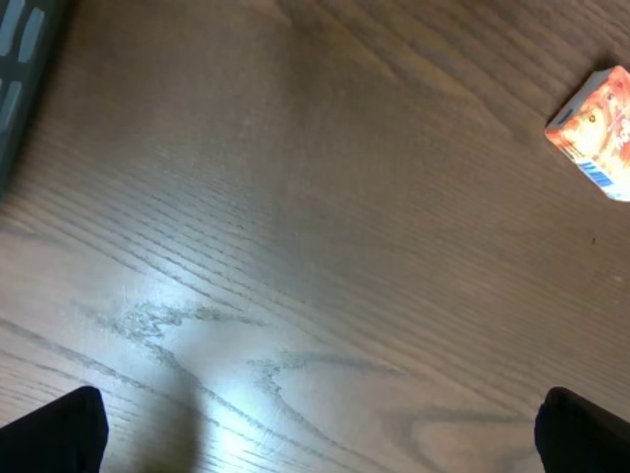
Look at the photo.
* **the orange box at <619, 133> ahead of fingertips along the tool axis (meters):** 0.21
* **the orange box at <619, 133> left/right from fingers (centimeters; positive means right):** 19
